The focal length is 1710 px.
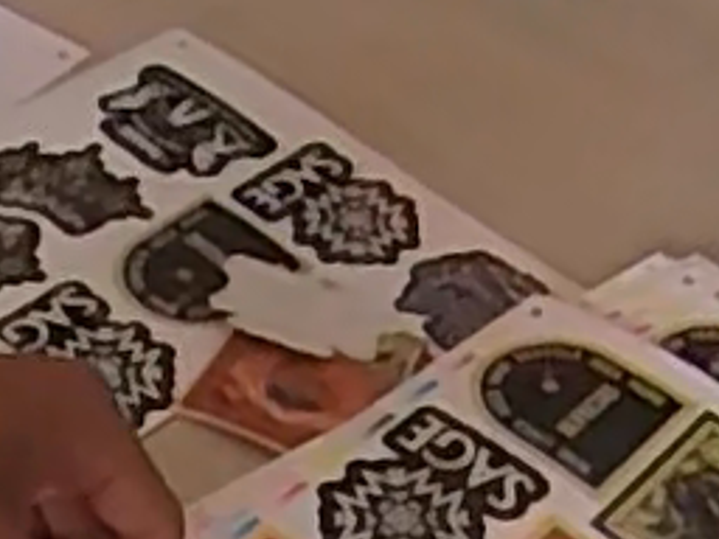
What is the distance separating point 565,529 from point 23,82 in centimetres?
34.4

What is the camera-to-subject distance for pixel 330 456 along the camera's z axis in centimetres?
58.6

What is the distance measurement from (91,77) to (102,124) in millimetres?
32

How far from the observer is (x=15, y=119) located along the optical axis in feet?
2.45

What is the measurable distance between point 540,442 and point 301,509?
8.7cm

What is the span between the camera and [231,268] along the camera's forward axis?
0.69 meters

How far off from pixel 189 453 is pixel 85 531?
167 mm

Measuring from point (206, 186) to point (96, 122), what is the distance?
0.06 m

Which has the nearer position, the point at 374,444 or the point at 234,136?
the point at 374,444

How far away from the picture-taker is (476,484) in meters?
0.57

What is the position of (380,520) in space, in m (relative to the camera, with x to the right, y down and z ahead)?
(0.007, 0.082, 0.563)

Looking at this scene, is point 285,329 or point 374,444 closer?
point 374,444

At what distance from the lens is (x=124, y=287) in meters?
0.68

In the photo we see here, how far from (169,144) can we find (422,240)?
122 mm

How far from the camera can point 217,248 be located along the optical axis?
0.70 metres

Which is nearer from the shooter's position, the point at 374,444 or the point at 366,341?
the point at 374,444

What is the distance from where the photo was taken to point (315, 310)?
67.4 centimetres

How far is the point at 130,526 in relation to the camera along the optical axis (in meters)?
0.46

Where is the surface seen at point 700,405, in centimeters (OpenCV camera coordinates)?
(12.1, 4.8, 61.0)

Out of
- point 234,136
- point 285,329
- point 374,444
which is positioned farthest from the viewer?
point 234,136

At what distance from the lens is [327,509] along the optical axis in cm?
56.6

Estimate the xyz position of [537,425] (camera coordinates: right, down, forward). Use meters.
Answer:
(0.062, 0.054, 0.599)

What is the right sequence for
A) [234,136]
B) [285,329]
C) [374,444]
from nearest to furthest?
1. [374,444]
2. [285,329]
3. [234,136]
